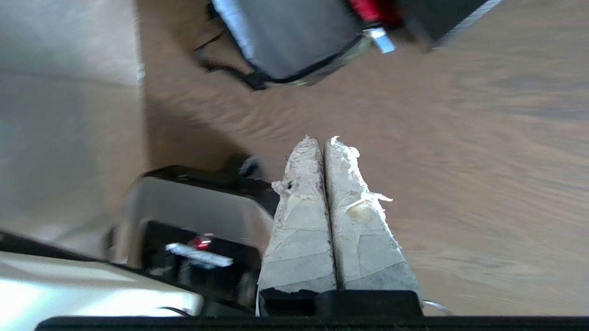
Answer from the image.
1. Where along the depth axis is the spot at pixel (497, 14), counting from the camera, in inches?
20.8
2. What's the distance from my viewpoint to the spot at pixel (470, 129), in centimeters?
59.2
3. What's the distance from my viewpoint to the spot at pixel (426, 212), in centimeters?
66.7
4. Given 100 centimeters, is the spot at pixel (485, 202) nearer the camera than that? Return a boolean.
true
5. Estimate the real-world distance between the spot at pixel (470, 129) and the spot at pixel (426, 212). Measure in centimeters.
20.0
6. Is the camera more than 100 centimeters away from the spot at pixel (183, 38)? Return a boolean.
false
